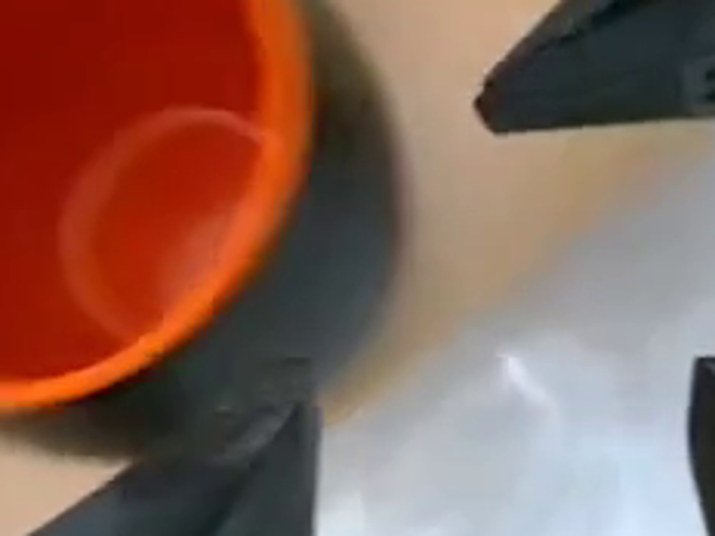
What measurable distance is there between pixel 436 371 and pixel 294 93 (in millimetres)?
256

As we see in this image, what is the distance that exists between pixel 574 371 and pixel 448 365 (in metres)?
0.048

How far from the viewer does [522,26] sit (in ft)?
0.810

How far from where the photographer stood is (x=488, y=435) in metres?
0.378

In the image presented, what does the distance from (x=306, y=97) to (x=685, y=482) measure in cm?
27.8

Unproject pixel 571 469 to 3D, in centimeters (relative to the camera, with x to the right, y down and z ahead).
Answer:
(8.1, 7.5, 37.3)

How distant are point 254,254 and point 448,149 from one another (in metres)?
0.117

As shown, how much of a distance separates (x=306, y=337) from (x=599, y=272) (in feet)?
0.788

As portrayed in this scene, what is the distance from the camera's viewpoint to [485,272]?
9.43 inches

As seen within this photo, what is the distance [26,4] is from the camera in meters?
0.179

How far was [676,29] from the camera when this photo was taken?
0.160 metres

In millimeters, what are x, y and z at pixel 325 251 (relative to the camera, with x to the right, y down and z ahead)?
(-5, -3, 160)

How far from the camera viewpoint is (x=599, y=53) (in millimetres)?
166

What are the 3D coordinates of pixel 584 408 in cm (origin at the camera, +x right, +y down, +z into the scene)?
(8.6, 5.3, 37.6)

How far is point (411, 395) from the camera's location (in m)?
0.384

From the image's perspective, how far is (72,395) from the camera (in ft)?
0.452

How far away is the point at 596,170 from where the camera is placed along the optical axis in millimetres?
240

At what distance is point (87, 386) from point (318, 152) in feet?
0.154
